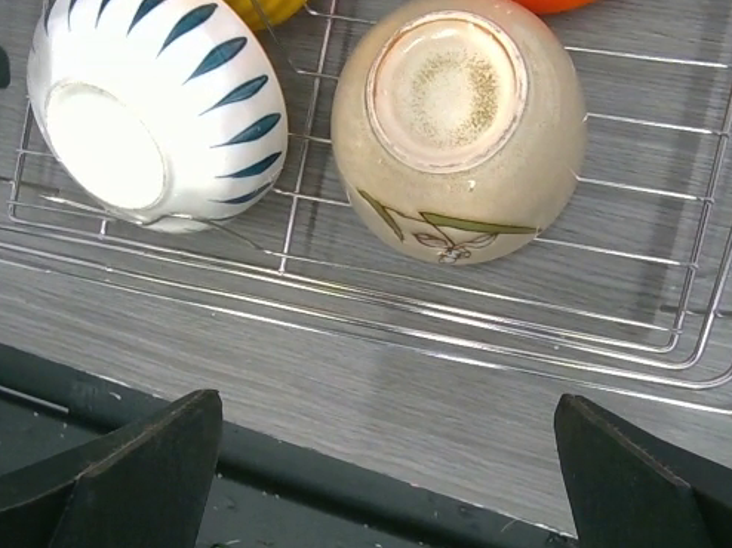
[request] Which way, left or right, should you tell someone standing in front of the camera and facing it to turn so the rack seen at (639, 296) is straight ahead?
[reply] left
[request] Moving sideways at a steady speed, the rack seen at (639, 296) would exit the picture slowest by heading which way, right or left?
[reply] left
